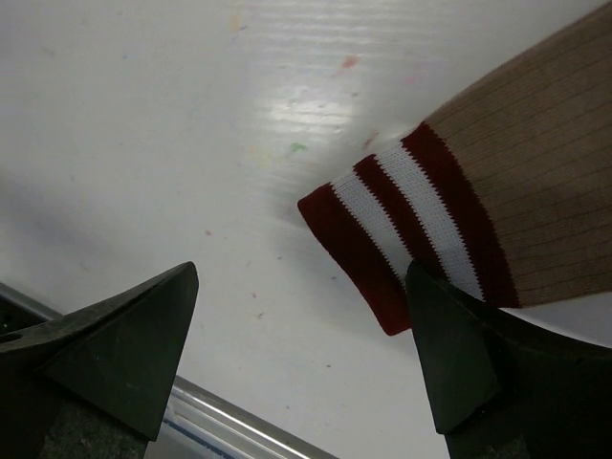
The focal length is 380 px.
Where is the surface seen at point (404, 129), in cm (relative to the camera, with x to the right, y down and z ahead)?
(3.2, -3.4, 13.0)

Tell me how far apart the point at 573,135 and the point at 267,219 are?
123 mm

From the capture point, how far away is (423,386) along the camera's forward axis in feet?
0.606

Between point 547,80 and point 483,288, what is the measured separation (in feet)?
0.244

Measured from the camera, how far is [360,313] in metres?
0.180

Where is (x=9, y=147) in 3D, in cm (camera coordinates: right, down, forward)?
(-21.0, -5.5, 25.6)

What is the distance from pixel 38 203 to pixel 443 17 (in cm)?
29.5

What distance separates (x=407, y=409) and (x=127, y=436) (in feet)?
0.487

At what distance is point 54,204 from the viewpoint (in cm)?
26.5

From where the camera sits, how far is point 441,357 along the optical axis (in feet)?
0.351

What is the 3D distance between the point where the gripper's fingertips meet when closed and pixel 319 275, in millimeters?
33

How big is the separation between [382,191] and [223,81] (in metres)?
0.079

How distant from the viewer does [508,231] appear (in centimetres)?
12.7

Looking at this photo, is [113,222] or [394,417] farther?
[113,222]

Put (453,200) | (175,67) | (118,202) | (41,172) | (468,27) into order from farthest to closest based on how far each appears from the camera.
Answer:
1. (41,172)
2. (118,202)
3. (175,67)
4. (453,200)
5. (468,27)

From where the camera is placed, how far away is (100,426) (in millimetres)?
83

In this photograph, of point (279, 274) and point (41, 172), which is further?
point (41, 172)

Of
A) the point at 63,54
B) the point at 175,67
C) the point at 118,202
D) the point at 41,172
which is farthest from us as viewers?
the point at 41,172

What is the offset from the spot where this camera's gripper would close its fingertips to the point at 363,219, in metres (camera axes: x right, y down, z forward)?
(0.025, -0.022, 0.002)

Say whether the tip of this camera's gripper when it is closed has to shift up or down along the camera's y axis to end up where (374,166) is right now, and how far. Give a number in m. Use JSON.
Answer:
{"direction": "up", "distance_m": 0.041}

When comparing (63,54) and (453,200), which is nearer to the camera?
(453,200)

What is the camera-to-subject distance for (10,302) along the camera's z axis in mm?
389

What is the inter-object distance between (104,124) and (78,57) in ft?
0.109

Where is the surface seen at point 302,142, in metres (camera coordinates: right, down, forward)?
(-0.004, -0.034, 0.150)

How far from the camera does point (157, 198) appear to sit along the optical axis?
0.686 feet

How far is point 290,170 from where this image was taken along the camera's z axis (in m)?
0.160

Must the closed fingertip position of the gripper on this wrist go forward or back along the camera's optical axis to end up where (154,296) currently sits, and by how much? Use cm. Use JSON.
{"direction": "back", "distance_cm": 4.0}
